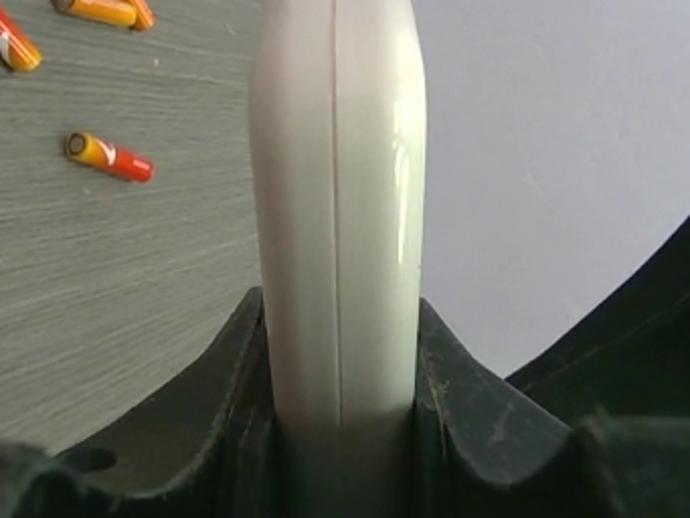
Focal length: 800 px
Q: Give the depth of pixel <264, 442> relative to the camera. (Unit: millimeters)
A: 96 mm
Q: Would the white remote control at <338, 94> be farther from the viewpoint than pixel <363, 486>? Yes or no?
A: No
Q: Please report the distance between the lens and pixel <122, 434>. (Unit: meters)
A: 0.090 m
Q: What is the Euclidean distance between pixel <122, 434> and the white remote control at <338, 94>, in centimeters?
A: 4.6 cm
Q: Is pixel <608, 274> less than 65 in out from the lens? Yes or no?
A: Yes
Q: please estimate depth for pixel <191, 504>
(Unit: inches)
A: 2.5 in
